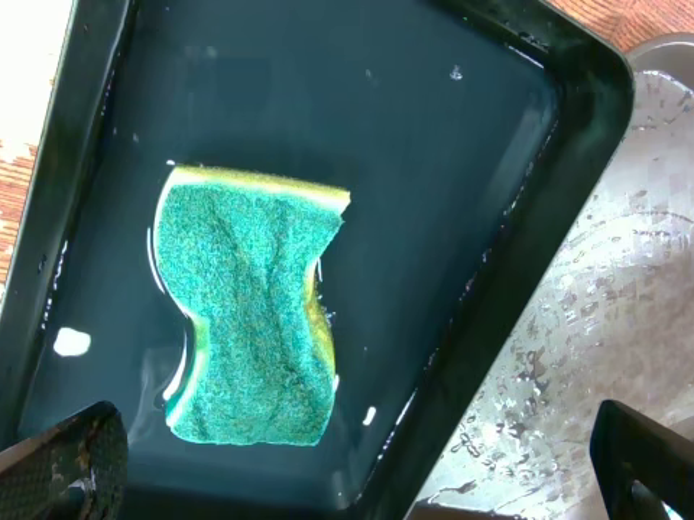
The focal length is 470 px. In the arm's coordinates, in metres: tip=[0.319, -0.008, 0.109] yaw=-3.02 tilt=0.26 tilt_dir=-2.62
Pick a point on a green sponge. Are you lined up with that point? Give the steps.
Green sponge: pixel (247, 224)
Spot straight below the gripper: (300, 269)
Error right in the picture ≈ -0.018 m
Error up in the picture ≈ 0.018 m
Picture right, in the arm's axes = (cos(yaw), sin(yaw)) = (cos(-3.02), sin(-3.02)) = (-0.993, -0.121)
Picture up, in the arm's axes = (-sin(yaw), cos(yaw)) = (0.121, -0.993)
Move = error right · picture right + error up · picture up = -0.018 · (-0.993, -0.121) + 0.018 · (0.121, -0.993) = (0.020, -0.016) m
New position = tip + move = (0.319, -0.008) + (0.020, -0.016) = (0.339, -0.024) m
Length of the move = √(0.020² + (-0.016)²) = 0.026 m
Lined up (within 0.02 m)? 0.026 ≥ 0.02, so no
